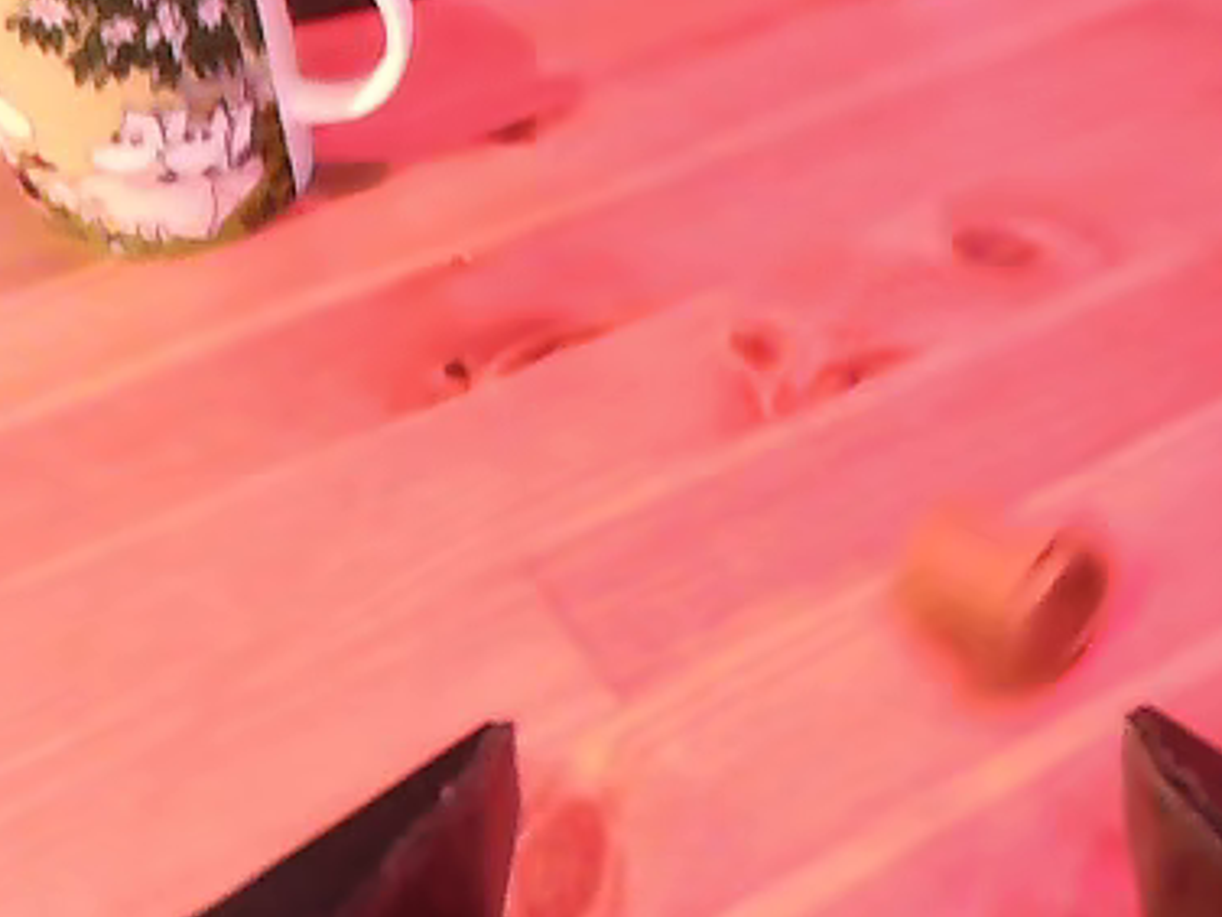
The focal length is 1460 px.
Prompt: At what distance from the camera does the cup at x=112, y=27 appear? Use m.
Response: Maybe 0.316 meters.

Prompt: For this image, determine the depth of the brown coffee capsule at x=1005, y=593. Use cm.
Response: 28.4 centimeters or so.

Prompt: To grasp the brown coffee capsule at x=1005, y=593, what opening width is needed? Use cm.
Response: I'd say 3.8 centimeters.

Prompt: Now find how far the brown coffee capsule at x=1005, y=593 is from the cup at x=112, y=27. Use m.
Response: Roughly 0.223 meters in a straight line.

